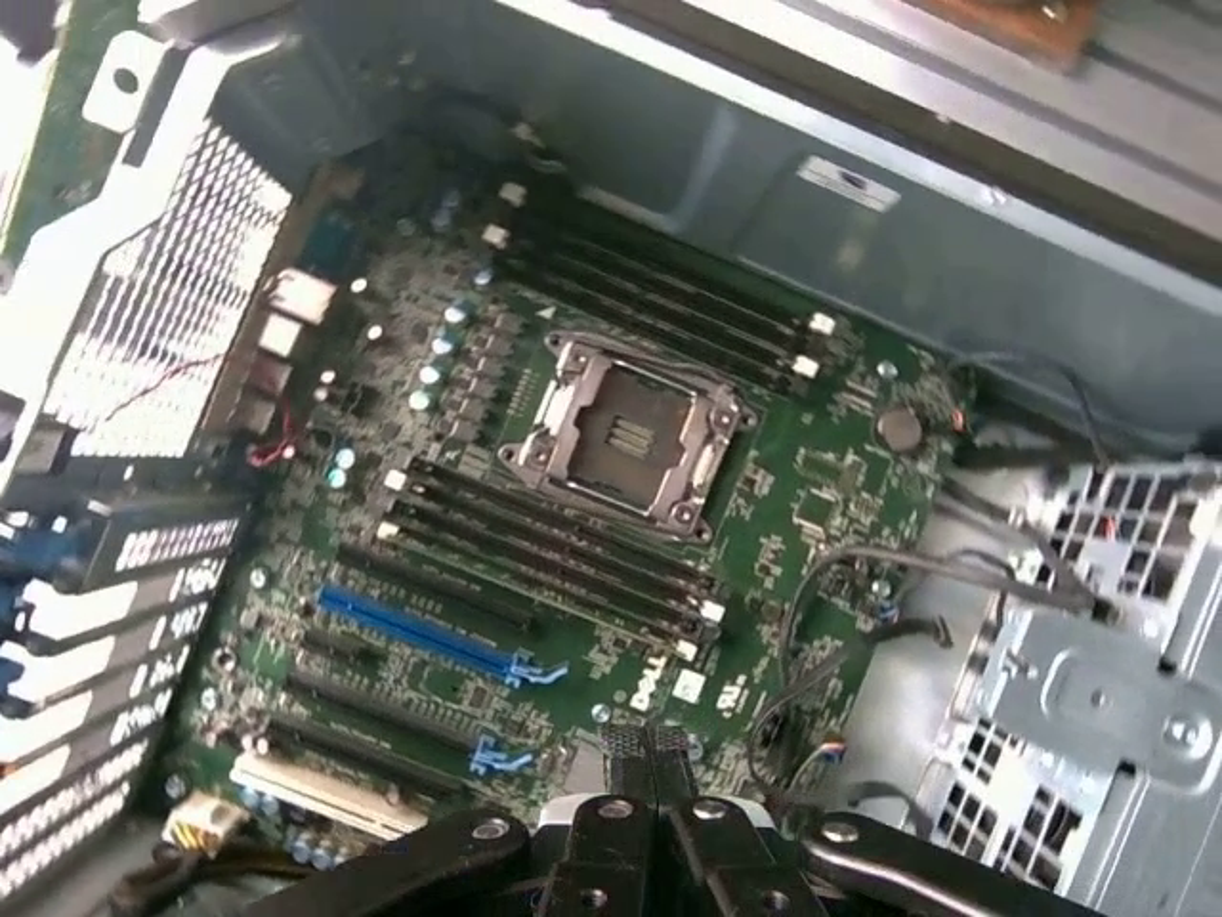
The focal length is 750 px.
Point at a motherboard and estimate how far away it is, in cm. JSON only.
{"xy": [583, 447], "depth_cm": 34.2}
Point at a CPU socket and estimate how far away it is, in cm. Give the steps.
Position in the image: (634, 428)
Edges: (541, 403), (718, 465)
Size in pixels = sqrt((718 - 541)^2 + (465 - 403)^2) = 188 px
Actual size: about 8.5 cm
Depth = focal length * actual size / size in pixels = 750 * 8.5 / 188 = 33.9 cm
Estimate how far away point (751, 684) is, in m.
0.348
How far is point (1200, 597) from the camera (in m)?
0.275
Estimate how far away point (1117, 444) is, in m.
0.352
